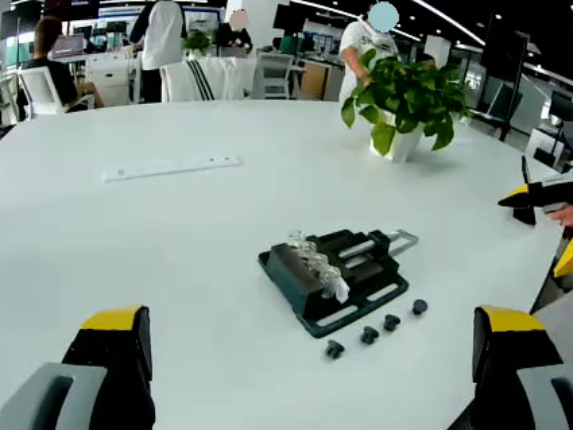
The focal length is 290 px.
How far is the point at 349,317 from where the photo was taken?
0.297 meters

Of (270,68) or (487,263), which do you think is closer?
(487,263)

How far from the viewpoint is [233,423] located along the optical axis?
0.606 feet

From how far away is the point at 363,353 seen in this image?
263 mm

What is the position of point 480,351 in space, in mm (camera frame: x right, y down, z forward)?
(68, 51, 75)

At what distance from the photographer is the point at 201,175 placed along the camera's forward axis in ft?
1.841

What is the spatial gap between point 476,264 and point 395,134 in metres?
0.424

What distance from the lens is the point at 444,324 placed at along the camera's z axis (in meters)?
0.301

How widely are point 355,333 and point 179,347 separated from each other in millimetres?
184

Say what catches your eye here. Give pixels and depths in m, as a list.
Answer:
- white power strip [173,166]: 0.577 m
- potted green plant [405,105]: 0.607 m
- dark vise [290,281]: 0.296 m

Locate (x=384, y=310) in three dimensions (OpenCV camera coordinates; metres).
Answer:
(0.118, 0.119, 0.318)

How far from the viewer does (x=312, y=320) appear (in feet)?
0.944

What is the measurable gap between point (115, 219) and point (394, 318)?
0.419 meters

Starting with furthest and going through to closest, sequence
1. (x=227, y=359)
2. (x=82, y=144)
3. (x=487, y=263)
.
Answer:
1. (x=82, y=144)
2. (x=487, y=263)
3. (x=227, y=359)

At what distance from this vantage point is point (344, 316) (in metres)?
0.299

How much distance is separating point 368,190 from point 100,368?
1.951 ft

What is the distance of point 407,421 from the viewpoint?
194 millimetres

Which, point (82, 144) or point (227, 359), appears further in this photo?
point (82, 144)
